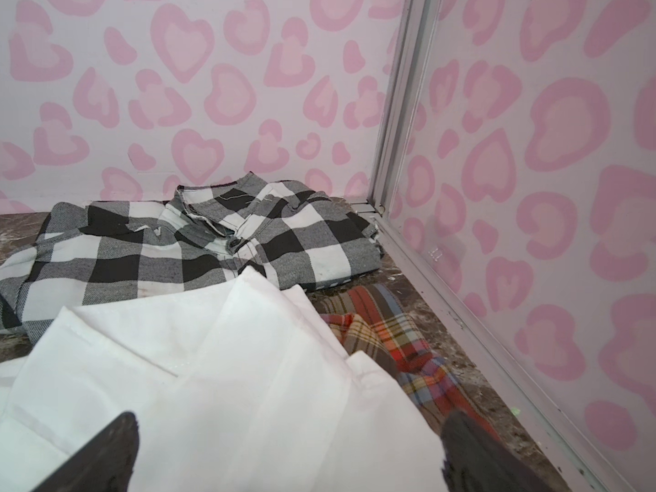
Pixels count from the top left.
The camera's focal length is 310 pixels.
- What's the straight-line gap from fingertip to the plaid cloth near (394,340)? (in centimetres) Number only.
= 16.9
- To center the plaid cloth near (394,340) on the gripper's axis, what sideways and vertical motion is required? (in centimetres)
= right by 8.2, then down by 7.7
